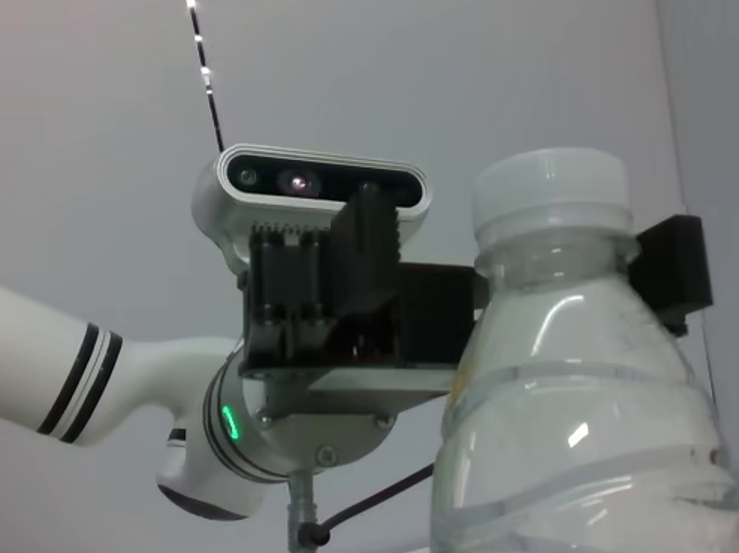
Measured from the camera, the spot at pixel column 17, row 549 is 717 mm away.
Seen from the camera, the spot at pixel column 120, row 523 lies at a depth of 734 mm.
The Euclidean distance from the spot at pixel column 159, row 127 to the spot at pixel column 367, row 87 measures 175 mm.
The spot at pixel column 0, row 474 has a depth from the camera of 711 mm.
Judging by eye, the spot at pixel column 159, row 127 is 726 mm from the camera.
The spot at pixel column 249, row 552 has a depth from the camera of 761 mm.
The depth of the spot at pixel column 335, row 62 is 758 mm.
In this image, the depth of the spot at pixel column 367, row 87 is roughly 766 mm.
